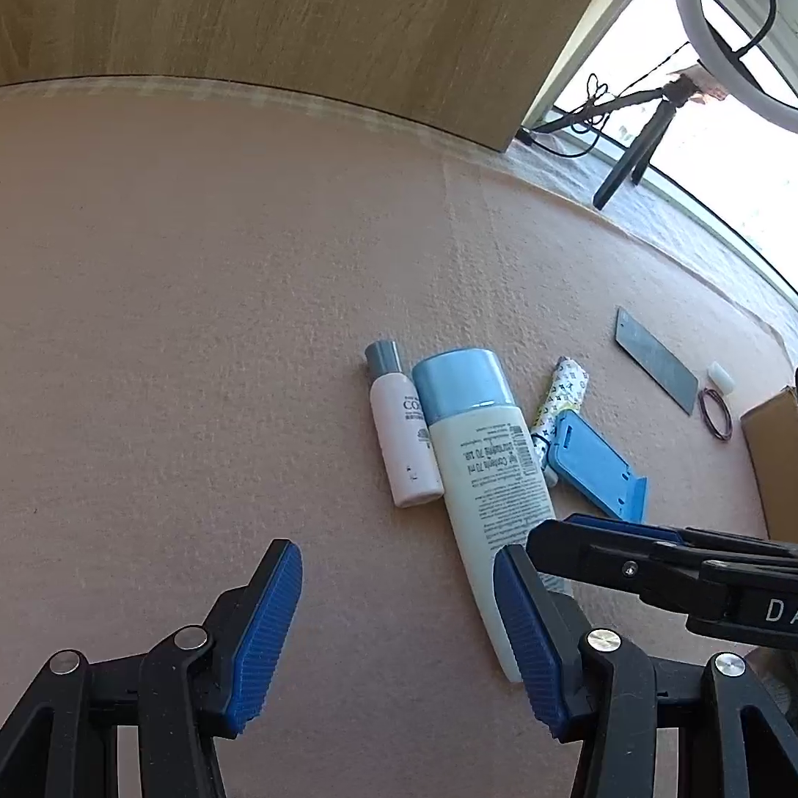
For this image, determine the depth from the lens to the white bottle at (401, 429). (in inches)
7.0
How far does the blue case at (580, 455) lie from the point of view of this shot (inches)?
8.5
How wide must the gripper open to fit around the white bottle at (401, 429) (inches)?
0.8
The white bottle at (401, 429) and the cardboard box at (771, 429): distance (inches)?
13.8
